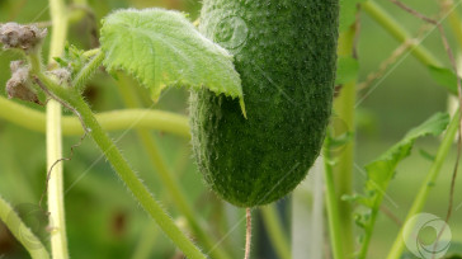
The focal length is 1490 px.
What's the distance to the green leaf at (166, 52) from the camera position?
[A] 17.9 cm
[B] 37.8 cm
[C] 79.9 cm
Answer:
B
